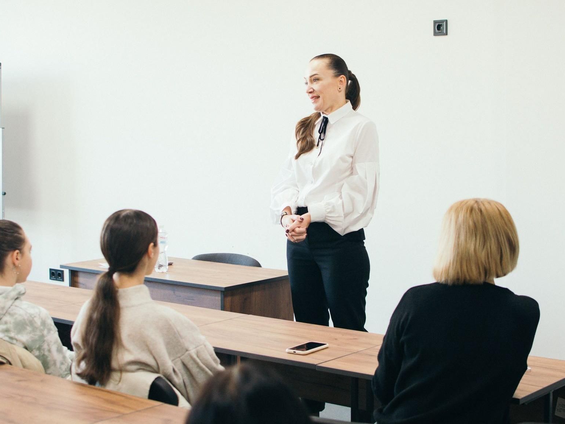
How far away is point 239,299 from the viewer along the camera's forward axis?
331cm

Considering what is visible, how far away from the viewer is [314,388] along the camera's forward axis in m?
2.44

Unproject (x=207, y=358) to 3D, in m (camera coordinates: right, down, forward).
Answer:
(-0.21, 0.42, 1.95)

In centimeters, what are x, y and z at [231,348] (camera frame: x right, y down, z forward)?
(-17, 44, 225)

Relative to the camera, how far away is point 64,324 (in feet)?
9.30

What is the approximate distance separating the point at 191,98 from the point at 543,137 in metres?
2.47

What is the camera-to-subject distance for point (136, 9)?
511 cm

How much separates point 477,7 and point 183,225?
2489 millimetres

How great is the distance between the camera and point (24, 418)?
1556 millimetres

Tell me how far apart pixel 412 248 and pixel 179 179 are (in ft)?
6.10

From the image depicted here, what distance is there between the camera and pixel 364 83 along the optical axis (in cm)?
411

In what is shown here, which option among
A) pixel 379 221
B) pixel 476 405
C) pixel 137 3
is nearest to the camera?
pixel 476 405

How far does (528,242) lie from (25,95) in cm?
428

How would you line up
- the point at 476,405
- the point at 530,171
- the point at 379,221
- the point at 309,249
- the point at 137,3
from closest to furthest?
1. the point at 476,405
2. the point at 309,249
3. the point at 530,171
4. the point at 379,221
5. the point at 137,3

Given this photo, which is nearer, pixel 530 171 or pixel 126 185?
pixel 530 171

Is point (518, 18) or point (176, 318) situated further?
point (518, 18)

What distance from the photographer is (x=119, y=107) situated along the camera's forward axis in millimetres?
5263

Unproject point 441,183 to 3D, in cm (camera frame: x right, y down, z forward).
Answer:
(89, -16, 387)

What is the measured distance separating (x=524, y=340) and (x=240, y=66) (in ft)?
11.0

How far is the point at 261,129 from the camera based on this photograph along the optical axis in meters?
4.57

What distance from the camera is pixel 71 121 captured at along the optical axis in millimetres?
5544

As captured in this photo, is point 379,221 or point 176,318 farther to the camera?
point 379,221

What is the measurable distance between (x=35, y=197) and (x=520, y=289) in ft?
13.4
